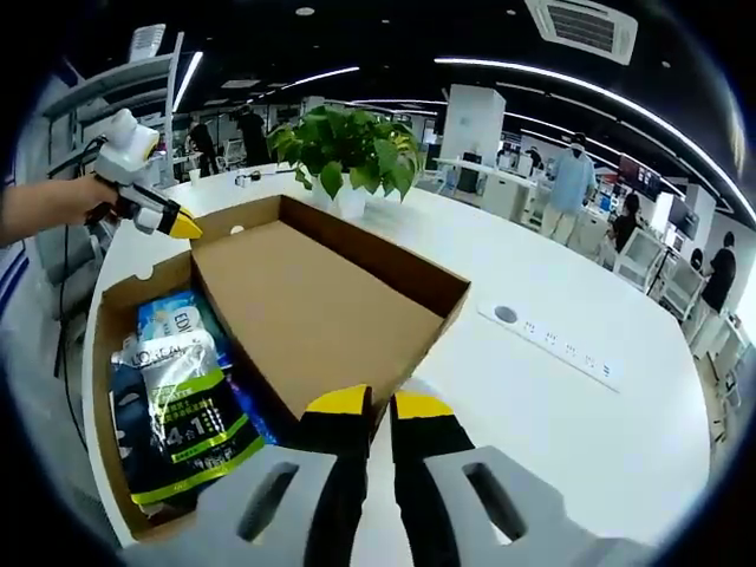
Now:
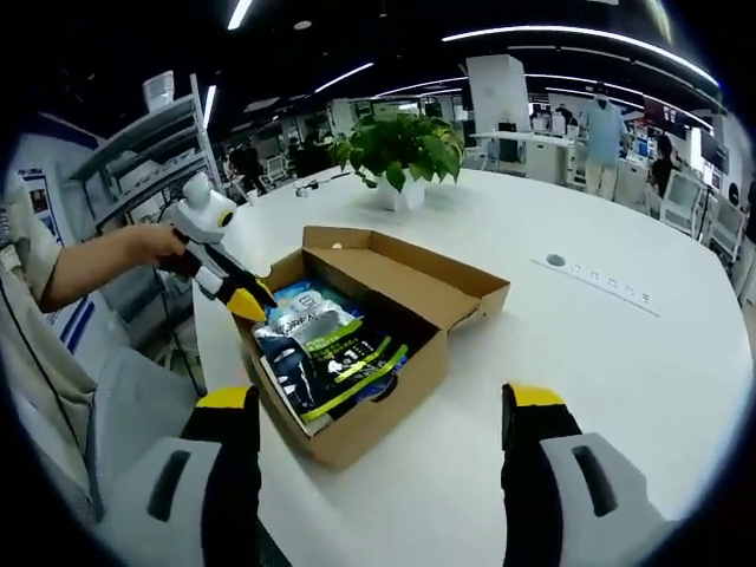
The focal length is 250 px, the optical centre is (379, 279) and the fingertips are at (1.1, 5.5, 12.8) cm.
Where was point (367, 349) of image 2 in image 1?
[218, 423]
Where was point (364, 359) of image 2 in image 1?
[210, 439]
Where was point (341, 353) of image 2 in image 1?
[187, 419]
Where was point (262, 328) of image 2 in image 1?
[119, 353]
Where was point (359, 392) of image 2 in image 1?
[195, 489]
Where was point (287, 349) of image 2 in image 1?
[133, 392]
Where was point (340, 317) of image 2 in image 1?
[204, 359]
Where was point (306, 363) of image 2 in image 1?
[146, 421]
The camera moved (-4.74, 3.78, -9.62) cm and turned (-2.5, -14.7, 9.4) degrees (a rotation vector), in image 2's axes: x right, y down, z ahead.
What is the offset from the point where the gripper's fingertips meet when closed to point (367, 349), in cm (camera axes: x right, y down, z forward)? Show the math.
Match in image 1: (218, 423)
Lens distortion: too large to triangulate
Depth ≈ 25.0 cm
Right of the camera ≈ -1.2 cm
Down from the camera ≈ 7.2 cm
Offset = (right, down, depth) - fingertips = (-1.2, 7.2, 25.0) - (1.1, 5.5, 12.8) = (-2.3, 1.7, 12.2) cm
Is that point where the fingertips would close? no
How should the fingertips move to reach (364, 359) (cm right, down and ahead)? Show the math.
Match in image 1: (210, 439)
Lens distortion: too large to triangulate
Depth ≈ 23.7 cm
Right of the camera ≈ -1.5 cm
Down from the camera ≈ 7.9 cm
Offset = (right, down, depth) - fingertips = (-1.5, 7.9, 23.7) - (1.1, 5.5, 12.8) = (-2.6, 2.4, 10.9) cm
Is that point where the fingertips would close? no
